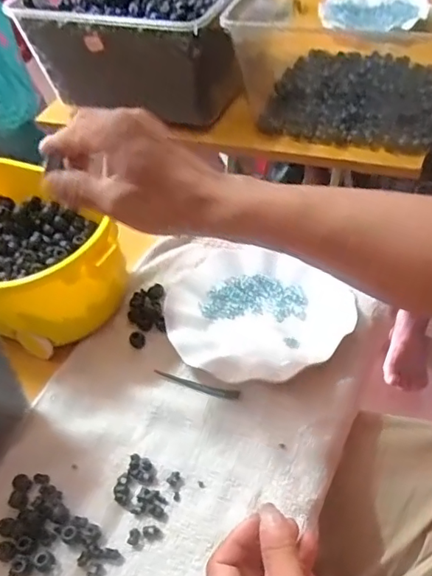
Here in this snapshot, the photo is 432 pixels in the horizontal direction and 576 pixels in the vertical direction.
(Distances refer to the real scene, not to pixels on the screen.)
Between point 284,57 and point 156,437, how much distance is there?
71.9 centimetres

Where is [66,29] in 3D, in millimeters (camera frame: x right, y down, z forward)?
(-185, -312, 814)

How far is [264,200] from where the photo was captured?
408 millimetres

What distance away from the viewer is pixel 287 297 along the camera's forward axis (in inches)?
21.92

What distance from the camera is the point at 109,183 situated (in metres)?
0.408

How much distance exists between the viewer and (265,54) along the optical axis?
3.201 feet

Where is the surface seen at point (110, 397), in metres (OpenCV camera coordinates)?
(-0.099, 0.107, 0.500)

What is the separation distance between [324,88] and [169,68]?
27.6 cm

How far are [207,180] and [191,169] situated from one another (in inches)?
0.53

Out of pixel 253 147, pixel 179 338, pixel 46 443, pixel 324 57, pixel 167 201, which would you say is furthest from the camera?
pixel 324 57

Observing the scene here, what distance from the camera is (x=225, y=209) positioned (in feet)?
1.338

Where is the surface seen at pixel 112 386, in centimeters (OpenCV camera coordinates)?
(-9.9, 9.9, 50.9)

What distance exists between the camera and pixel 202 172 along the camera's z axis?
1.353 ft

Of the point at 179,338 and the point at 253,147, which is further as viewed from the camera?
the point at 253,147

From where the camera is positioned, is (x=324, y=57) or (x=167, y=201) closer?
(x=167, y=201)

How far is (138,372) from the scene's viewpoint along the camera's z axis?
517 millimetres

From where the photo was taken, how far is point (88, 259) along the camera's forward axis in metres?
0.504

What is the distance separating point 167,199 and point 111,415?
20.5 centimetres

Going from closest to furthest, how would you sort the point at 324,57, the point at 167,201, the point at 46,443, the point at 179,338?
1. the point at 167,201
2. the point at 46,443
3. the point at 179,338
4. the point at 324,57

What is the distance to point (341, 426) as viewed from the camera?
17.36 inches

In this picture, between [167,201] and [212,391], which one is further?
[212,391]

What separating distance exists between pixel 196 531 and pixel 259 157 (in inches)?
21.97

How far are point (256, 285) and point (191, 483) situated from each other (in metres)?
0.233
